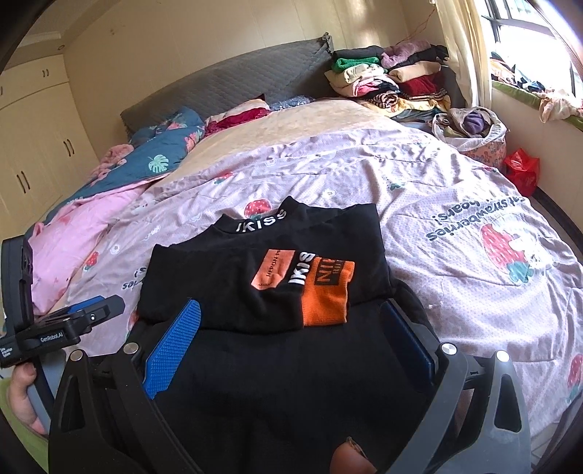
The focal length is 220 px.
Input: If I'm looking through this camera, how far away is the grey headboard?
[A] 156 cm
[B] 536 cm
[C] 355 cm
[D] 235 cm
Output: A
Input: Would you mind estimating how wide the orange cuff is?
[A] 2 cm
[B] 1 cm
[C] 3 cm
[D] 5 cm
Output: D
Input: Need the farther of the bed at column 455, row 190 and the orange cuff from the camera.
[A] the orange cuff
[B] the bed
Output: B
